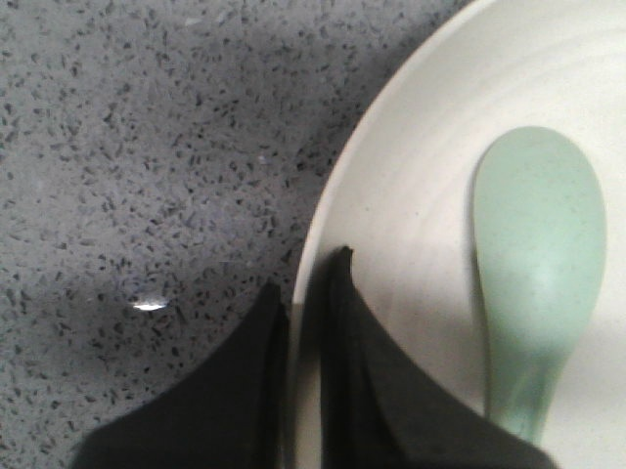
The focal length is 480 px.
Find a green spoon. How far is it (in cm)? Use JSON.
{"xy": [540, 225], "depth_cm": 14.5}
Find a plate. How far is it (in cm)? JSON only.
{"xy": [507, 65], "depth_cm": 13.8}
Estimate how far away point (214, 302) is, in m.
0.140
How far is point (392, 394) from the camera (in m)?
0.072
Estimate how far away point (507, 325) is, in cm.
14.5
